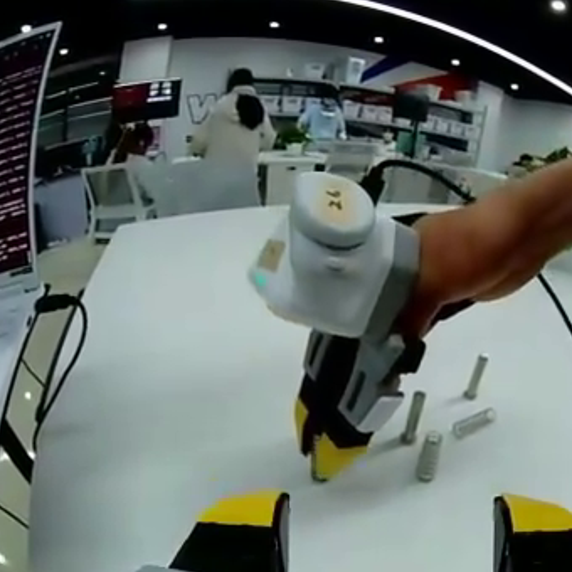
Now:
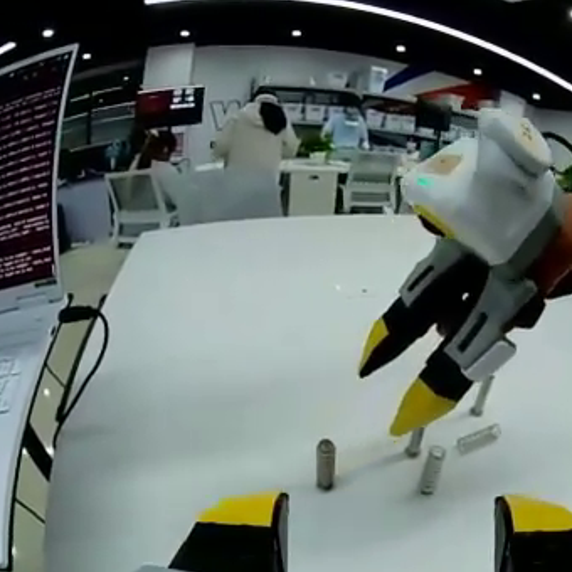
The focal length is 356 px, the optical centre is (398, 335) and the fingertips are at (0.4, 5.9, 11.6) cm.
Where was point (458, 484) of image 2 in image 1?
[456, 469]
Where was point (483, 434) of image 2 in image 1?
[479, 418]
